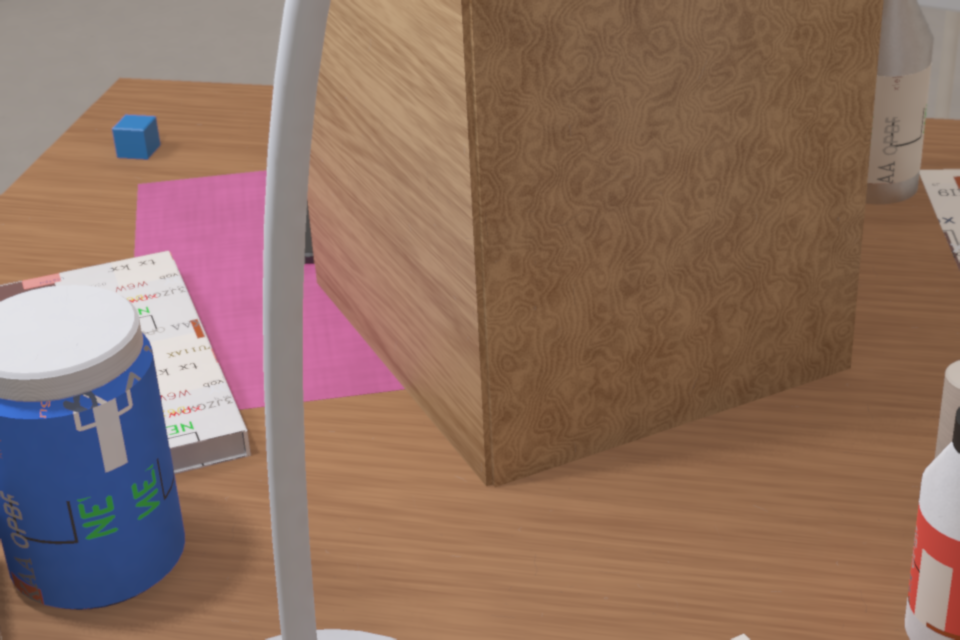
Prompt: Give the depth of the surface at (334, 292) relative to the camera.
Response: About 981 millimeters.

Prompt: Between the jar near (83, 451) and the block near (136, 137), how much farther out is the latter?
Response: About 454 millimeters.

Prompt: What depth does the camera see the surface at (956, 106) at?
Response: About 3410 millimeters.

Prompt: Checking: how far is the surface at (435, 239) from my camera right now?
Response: About 798 millimeters.

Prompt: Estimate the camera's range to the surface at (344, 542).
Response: About 794 millimeters.

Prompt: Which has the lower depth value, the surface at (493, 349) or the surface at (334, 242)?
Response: The surface at (493, 349).

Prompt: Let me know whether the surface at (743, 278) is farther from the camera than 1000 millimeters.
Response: No.

